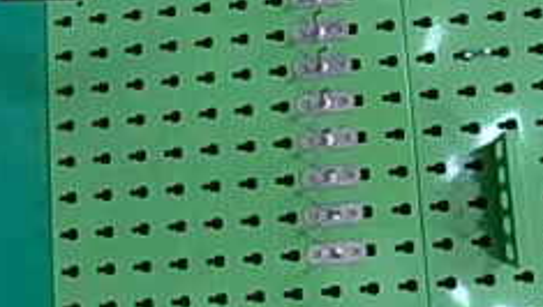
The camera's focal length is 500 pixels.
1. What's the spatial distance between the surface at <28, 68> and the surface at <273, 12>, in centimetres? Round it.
~33 cm
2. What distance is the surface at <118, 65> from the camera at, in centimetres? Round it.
~73 cm
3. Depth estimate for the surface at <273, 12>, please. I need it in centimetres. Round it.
~70 cm
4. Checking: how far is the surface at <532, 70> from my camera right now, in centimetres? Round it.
~63 cm
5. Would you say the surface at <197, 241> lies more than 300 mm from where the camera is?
yes
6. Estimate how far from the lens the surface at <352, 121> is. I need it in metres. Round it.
~0.66 m
